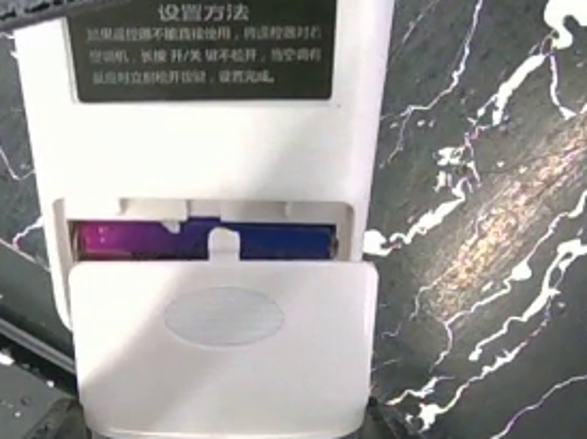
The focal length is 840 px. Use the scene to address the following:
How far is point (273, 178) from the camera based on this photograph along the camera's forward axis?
13.2 cm

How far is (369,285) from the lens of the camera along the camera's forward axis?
0.448 feet

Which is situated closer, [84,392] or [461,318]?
[84,392]

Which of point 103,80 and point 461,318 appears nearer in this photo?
point 103,80

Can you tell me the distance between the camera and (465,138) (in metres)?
0.29

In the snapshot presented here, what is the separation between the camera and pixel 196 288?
13.4 centimetres

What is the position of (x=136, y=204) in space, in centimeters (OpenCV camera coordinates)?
(-2.6, -0.2, 13.6)

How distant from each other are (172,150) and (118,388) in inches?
1.61

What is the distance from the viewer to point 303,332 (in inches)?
5.37

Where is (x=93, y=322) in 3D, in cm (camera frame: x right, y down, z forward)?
(-3.3, 1.7, 13.4)

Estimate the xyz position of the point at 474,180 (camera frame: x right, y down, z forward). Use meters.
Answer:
(0.062, -0.013, 0.299)

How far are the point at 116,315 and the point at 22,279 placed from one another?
194mm

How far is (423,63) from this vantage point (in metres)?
0.28

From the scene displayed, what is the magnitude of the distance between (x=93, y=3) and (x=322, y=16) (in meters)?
0.03

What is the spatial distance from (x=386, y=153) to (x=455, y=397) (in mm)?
107

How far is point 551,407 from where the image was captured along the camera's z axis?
13.27 inches

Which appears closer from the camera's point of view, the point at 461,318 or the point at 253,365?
the point at 253,365

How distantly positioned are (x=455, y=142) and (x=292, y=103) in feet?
0.58

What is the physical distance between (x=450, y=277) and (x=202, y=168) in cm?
19.9

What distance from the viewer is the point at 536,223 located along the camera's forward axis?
30.5cm

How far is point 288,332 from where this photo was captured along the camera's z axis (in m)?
0.14
